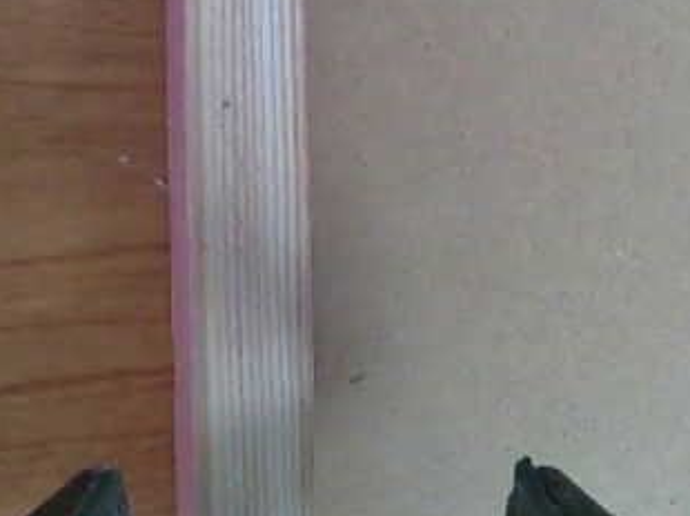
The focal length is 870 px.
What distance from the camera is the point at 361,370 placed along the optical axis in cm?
12.9

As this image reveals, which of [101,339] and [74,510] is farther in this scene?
[101,339]

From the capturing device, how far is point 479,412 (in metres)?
0.134

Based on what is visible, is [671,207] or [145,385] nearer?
[145,385]

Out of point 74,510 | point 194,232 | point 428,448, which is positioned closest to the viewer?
point 74,510

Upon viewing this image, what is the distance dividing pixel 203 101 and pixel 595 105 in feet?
0.211

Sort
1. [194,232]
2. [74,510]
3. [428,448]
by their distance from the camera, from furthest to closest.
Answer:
1. [428,448]
2. [194,232]
3. [74,510]

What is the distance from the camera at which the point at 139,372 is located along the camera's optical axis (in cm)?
12.2

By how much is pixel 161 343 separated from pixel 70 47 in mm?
43

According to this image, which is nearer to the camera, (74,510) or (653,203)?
(74,510)

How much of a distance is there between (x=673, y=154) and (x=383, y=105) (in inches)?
1.96

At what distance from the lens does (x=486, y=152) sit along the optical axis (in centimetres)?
13.4

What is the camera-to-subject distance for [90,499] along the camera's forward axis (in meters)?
0.083

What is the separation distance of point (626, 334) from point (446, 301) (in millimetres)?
31

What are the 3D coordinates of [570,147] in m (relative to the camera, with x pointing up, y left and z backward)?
(0.017, -0.035, -0.138)

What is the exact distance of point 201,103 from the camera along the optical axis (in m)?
0.111

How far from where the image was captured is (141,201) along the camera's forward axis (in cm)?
12.2

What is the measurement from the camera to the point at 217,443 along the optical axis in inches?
4.42

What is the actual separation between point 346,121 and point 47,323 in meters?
0.051

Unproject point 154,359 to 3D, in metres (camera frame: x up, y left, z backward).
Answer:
(-0.014, 0.027, -0.123)

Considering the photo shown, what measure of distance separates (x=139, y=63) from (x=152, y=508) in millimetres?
63

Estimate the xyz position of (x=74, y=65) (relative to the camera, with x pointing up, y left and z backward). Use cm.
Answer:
(2.7, 3.8, -11.8)

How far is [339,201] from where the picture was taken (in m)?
0.129
